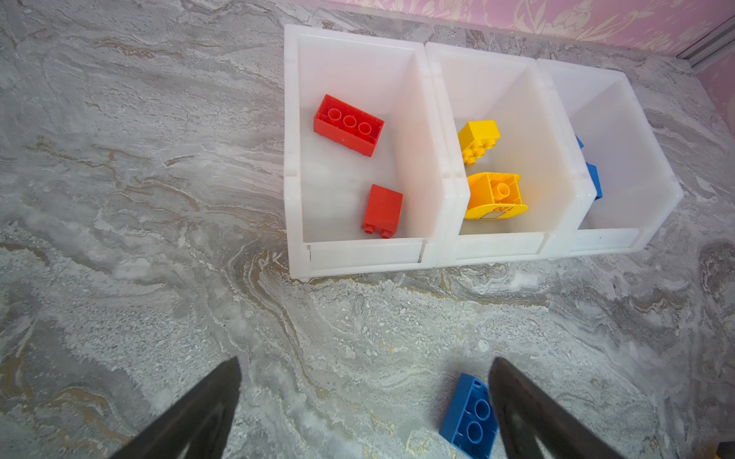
Q1. A robot computes the horizontal offset from the long red studded plastic brick located at [343, 123] to the blue brick located at [468, 429] in image pixels, with x increasing rightward. Is that offset positive or negative?
A1. positive

Q2. As the camera sees it, on which side, left or right, is the long red studded plastic brick located at [343, 123] free to be touched without a sideways swipe also catching the blue brick located at [468, 429]?
A2. left

Q3. If this image loads line by line from the top down, which of the long red studded plastic brick located at [343, 123] or the blue brick located at [468, 429] appears on screen first?
A3. the long red studded plastic brick

